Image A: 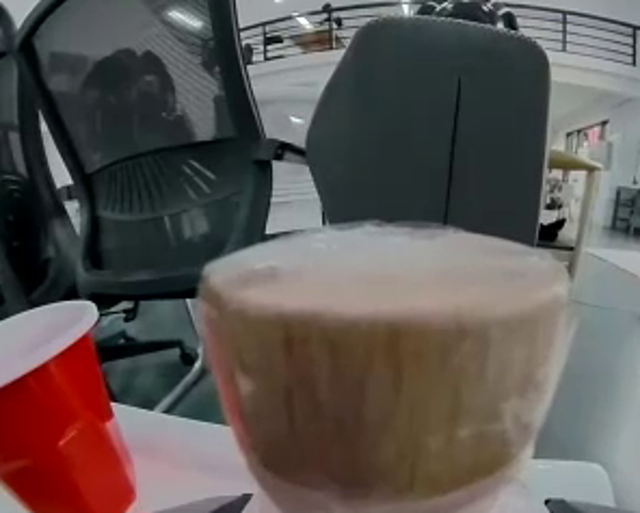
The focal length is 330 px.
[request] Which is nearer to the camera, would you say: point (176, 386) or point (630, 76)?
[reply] point (176, 386)
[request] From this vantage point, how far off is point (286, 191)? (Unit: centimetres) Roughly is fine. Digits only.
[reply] 119
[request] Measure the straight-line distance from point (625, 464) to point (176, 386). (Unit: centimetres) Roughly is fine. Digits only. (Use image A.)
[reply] 131
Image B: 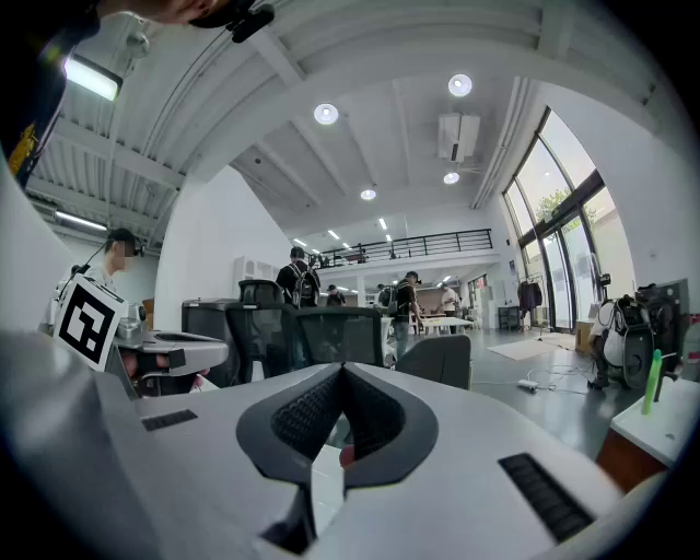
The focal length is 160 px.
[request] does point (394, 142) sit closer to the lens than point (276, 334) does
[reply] Nope
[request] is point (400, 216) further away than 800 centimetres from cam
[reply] Nope
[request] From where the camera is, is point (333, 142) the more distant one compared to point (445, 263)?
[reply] Nope
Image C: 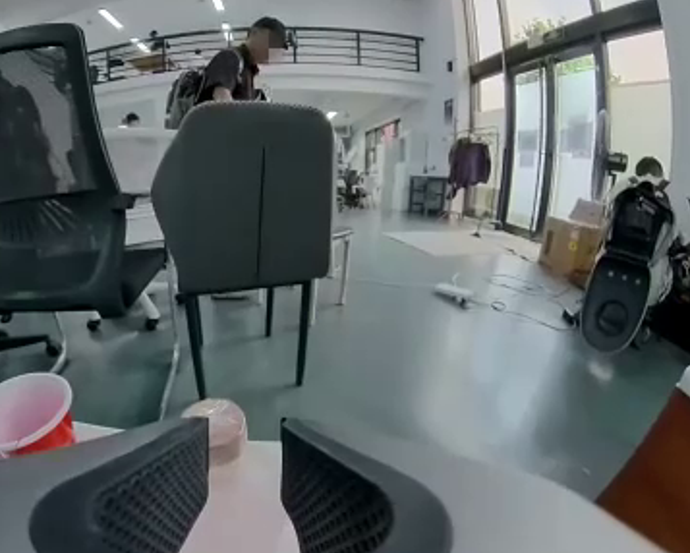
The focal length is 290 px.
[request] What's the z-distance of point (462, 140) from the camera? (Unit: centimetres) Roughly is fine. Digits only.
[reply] 413
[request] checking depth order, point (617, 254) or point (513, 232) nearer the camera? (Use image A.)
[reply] point (513, 232)
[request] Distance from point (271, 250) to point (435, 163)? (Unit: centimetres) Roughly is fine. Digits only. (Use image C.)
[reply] 481
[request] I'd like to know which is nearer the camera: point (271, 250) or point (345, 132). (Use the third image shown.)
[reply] point (271, 250)
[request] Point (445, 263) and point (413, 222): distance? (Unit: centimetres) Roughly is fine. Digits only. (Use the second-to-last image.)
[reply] 173
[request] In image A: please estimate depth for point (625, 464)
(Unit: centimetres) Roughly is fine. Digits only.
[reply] 42
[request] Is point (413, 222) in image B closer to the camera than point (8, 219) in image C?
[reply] Nope
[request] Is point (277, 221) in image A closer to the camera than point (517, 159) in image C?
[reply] Yep
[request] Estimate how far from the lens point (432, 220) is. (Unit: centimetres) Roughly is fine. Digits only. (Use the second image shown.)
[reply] 504
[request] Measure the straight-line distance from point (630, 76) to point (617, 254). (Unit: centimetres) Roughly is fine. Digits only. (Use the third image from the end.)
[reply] 322
